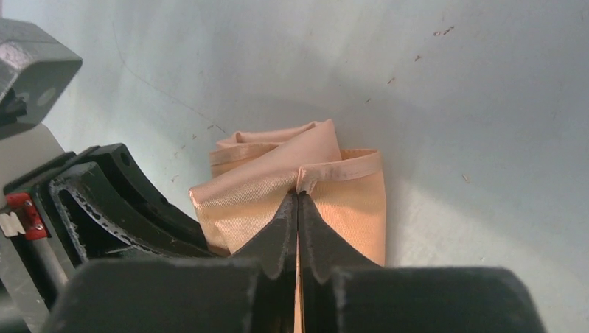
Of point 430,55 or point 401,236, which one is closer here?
point 430,55

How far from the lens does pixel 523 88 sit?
12.5 centimetres

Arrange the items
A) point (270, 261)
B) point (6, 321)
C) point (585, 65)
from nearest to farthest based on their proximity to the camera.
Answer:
point (270, 261) → point (585, 65) → point (6, 321)

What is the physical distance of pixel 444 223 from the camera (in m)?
0.15

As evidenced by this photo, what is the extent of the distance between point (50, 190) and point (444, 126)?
0.17 metres

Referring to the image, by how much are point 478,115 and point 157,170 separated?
23.8 cm

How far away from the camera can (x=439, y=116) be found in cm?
14.3

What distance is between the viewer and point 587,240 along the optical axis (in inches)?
4.78

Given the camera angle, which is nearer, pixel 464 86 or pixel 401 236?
pixel 464 86

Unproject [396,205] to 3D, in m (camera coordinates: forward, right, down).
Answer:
(0.161, 0.052, 0.020)

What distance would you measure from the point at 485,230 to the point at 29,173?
7.95 inches

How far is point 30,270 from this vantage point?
0.13m

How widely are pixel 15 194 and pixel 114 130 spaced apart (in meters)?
0.19

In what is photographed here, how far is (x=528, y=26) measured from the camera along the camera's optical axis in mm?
121

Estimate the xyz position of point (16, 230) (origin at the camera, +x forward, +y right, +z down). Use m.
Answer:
(0.120, -0.104, 0.024)

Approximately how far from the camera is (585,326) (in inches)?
4.98

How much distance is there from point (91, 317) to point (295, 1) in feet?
0.59

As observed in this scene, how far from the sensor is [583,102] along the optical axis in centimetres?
11.5

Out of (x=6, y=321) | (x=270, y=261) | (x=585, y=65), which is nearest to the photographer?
(x=270, y=261)

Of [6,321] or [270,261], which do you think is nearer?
[270,261]

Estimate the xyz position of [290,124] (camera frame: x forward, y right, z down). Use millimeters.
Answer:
(189, -2, -25)

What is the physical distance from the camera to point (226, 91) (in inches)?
8.34

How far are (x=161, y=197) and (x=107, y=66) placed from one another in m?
0.17
